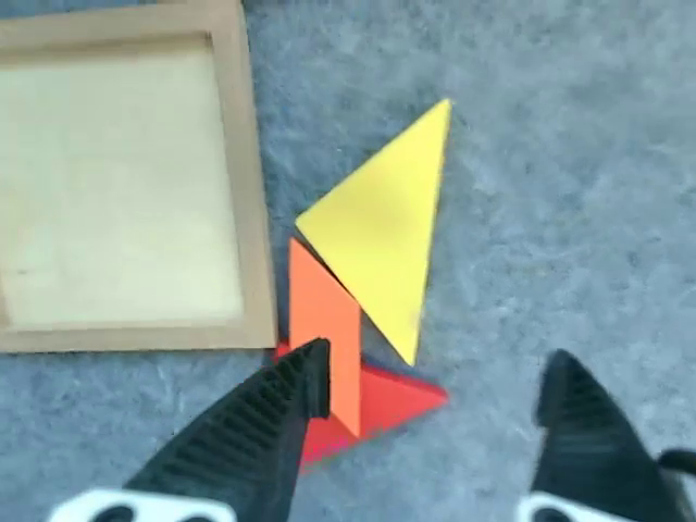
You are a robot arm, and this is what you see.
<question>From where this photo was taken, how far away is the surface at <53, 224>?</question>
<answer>208 mm</answer>
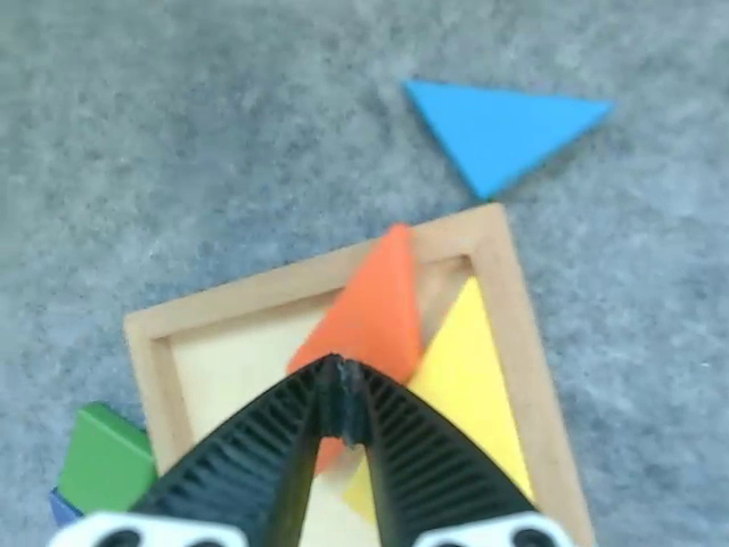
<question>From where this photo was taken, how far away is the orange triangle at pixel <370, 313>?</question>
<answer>150 mm</answer>
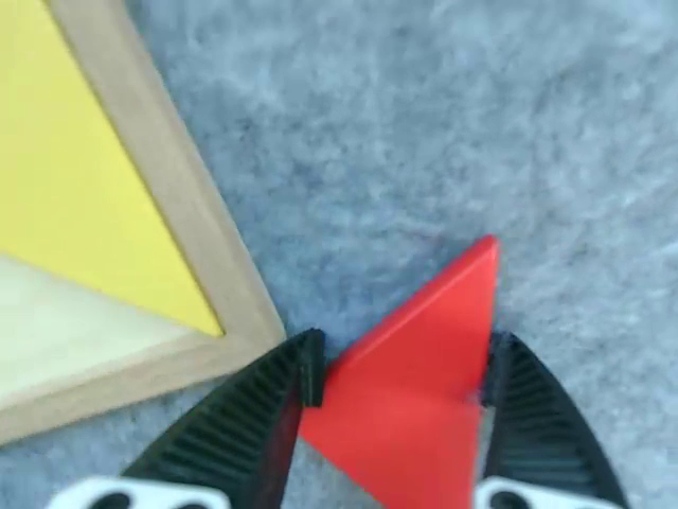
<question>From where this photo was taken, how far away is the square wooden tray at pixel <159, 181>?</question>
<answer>120 mm</answer>
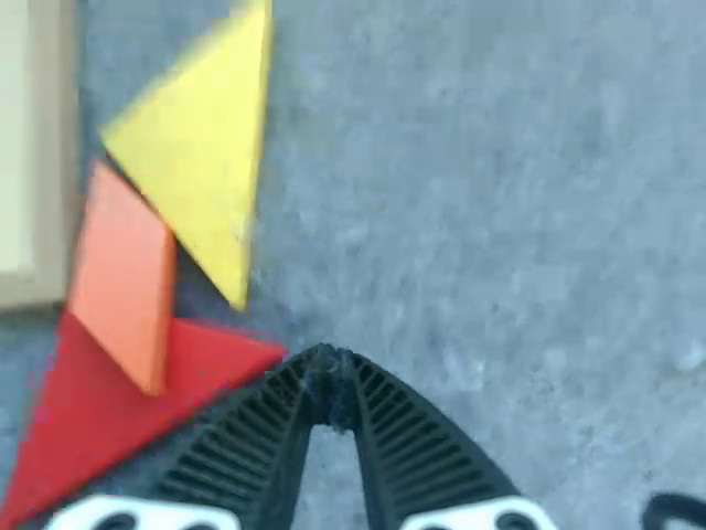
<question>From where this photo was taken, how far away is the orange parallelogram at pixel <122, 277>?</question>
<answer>150 mm</answer>
